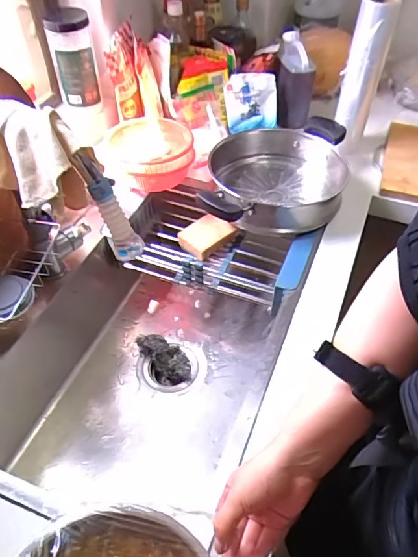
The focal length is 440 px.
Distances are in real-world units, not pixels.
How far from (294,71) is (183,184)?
0.36 metres

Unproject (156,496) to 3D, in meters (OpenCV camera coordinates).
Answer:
(-0.083, 0.345, 0.681)

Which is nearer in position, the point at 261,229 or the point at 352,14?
the point at 261,229

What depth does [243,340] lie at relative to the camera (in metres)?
0.89

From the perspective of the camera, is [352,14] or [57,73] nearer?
[57,73]

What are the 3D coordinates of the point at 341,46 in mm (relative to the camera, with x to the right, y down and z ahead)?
(336, -585, 1144)

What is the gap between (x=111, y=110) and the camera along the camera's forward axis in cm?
98.6

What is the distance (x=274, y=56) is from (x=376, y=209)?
16.82 inches

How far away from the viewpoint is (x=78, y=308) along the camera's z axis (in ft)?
3.22

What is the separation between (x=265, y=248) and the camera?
3.000 ft

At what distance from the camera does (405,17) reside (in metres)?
1.07

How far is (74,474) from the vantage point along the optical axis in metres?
0.71

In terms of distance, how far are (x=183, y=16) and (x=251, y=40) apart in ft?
0.57

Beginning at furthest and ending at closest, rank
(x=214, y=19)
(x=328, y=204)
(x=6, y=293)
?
(x=214, y=19) → (x=328, y=204) → (x=6, y=293)

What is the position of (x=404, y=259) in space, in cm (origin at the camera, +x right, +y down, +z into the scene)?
(16.4, -1.6, 36.9)

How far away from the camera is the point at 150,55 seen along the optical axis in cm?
100.1

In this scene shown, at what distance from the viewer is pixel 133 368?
85.5 centimetres

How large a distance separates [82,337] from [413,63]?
107.6cm

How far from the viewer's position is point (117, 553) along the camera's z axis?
45.6 centimetres

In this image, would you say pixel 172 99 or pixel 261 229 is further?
pixel 172 99

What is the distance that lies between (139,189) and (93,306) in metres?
0.29

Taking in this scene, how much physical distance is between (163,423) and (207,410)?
0.08 metres

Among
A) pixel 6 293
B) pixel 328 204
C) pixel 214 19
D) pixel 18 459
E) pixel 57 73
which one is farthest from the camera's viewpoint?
pixel 214 19
